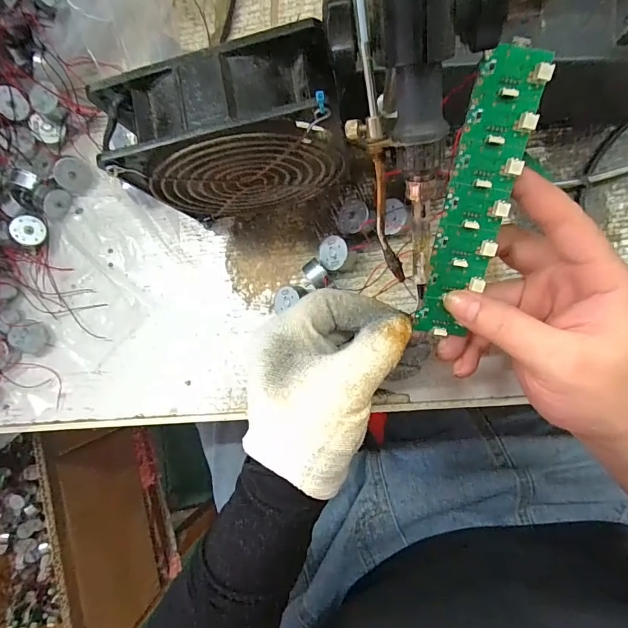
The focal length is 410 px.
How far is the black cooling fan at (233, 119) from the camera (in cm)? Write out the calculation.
Endpoints: (97, 165), (337, 100)
Real span: about 15.1 cm
Span in the image = sqrt((337 - 97)^2 + (165 - 100)^2) = 249 px
Distance = focal length * real span / span in the image = 410 * 15.1 / 249 = 24.9 cm
